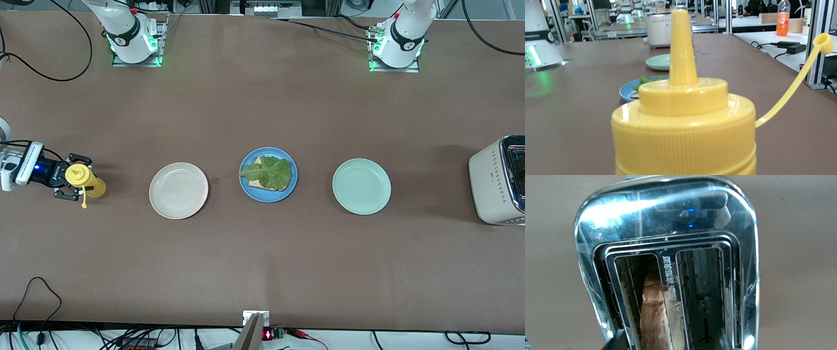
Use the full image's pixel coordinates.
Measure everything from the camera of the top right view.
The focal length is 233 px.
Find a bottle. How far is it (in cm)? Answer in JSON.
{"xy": [685, 165], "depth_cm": 7.4}
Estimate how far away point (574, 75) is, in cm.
86.6
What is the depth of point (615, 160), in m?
0.391
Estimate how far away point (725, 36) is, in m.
1.645
